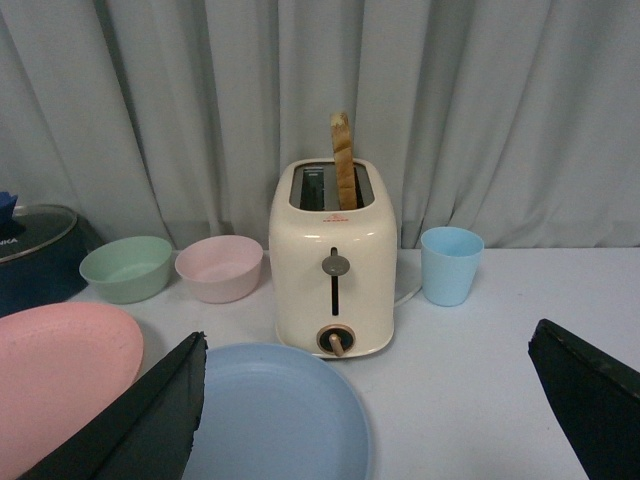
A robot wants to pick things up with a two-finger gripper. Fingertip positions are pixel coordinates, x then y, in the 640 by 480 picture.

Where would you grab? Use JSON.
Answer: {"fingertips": [[412, 251], [485, 265]]}

